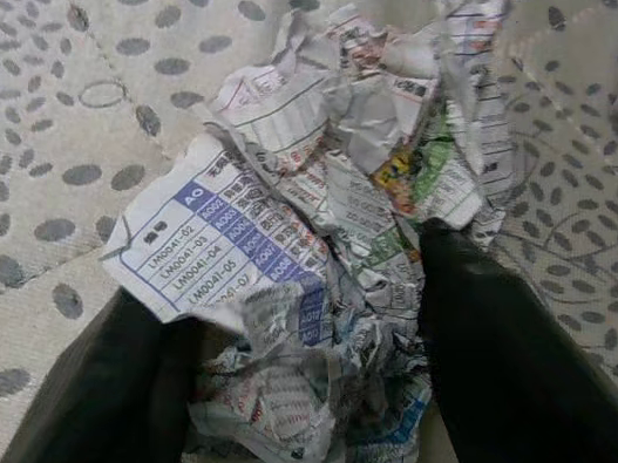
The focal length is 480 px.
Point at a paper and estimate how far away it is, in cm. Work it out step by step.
Location: (364, 133)
Edge pixels: (223, 458), (378, 30)
Size in the image = sqrt((378 - 223)^2 + (458 - 30)^2) = 455 px
Real size: about 8.7 cm
Depth = focal length * real size / size in the image = 480 * 8.7 / 455 = 9.2 cm
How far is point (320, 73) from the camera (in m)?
0.092
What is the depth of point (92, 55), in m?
0.120
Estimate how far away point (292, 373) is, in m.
0.073
